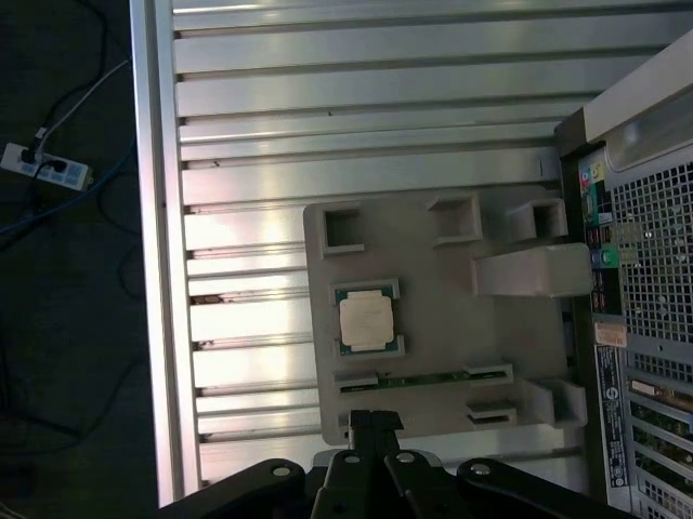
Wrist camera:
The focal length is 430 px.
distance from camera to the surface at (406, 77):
38 cm
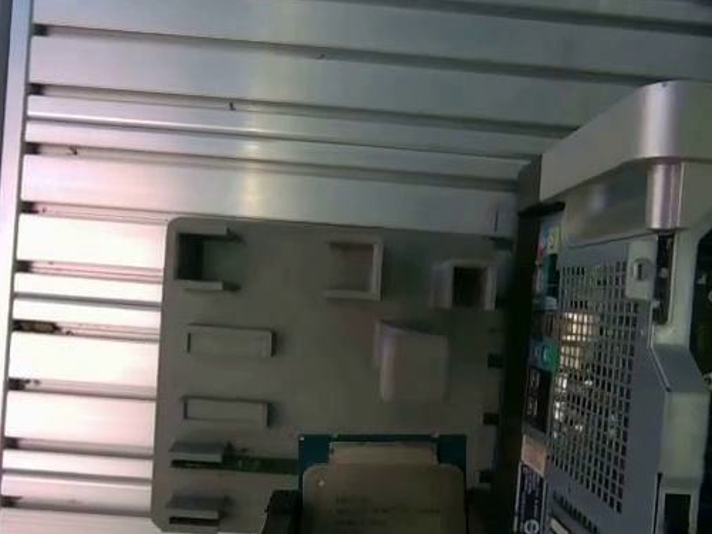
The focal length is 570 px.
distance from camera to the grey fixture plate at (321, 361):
37 cm
